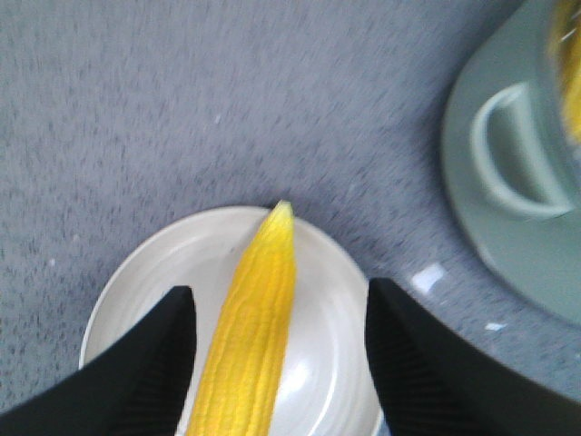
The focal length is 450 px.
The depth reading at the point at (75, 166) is 32.6 centimetres.
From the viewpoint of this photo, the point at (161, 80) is 34.7 centimetres away.
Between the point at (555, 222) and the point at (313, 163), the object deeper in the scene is the point at (313, 163).
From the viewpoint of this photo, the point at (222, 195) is 33.0 centimetres away.
